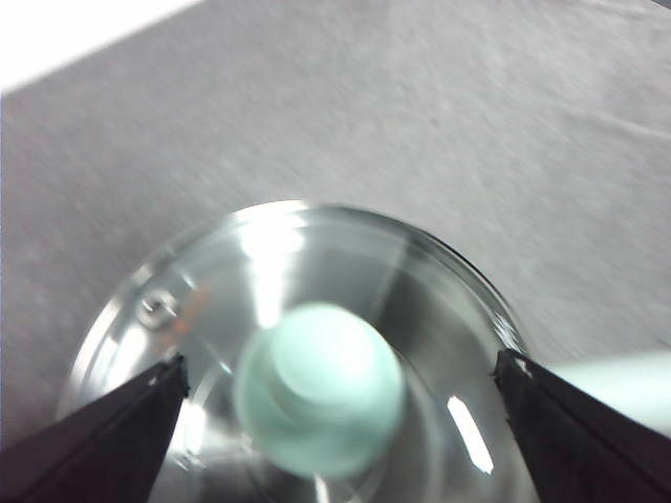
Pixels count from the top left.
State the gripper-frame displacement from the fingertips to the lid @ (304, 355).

left 0.01 metres, then up 0.00 metres, then back 0.00 metres

